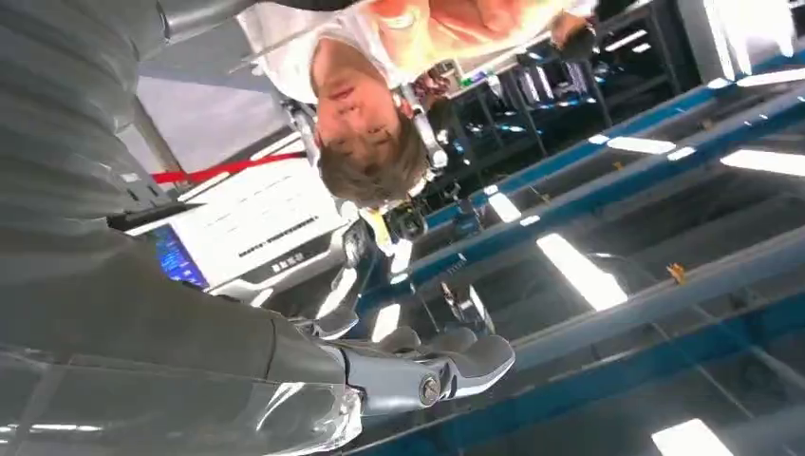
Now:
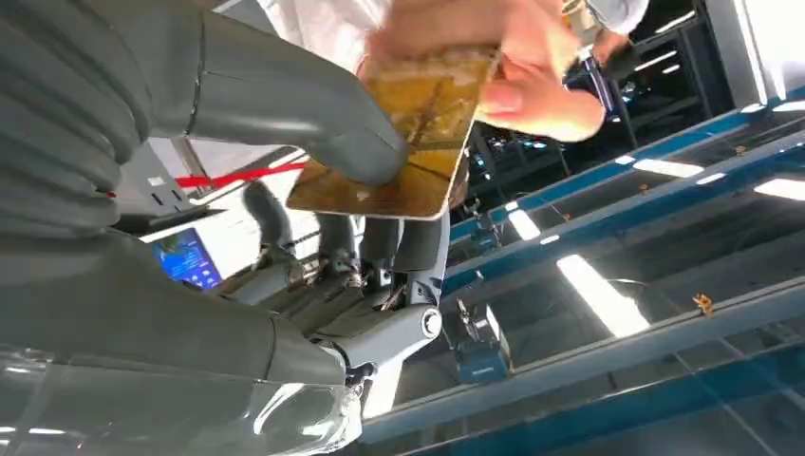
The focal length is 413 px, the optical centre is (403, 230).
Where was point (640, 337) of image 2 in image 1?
[618, 309]
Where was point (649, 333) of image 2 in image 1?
[627, 304]
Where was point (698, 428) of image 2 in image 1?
[675, 391]
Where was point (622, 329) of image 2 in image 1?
[601, 302]
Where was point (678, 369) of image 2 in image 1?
[654, 336]
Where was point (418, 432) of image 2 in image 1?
[409, 414]
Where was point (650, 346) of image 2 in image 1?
[629, 316]
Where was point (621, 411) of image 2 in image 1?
[603, 380]
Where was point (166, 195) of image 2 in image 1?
[142, 190]
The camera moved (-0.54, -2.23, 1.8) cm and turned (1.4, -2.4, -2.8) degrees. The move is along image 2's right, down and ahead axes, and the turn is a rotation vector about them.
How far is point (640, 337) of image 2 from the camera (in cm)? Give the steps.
Same point in image 1: (618, 309)
Lens distortion: small
Without the rotation = (618, 309) rotated by (-1.4, 2.4, 2.8) degrees = (637, 333)
Disparity in y = 333 - 337 = -4 px, too small to triangulate
Estimated depth ≈ 219.8 cm
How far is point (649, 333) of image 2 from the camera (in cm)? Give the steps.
Same point in image 1: (627, 304)
Lens distortion: small
Without the rotation = (627, 304) rotated by (-1.4, 2.4, 2.8) degrees = (647, 328)
Disparity in y = 328 - 333 = -5 px, too small to triangulate
Estimated depth ≈ 218.9 cm
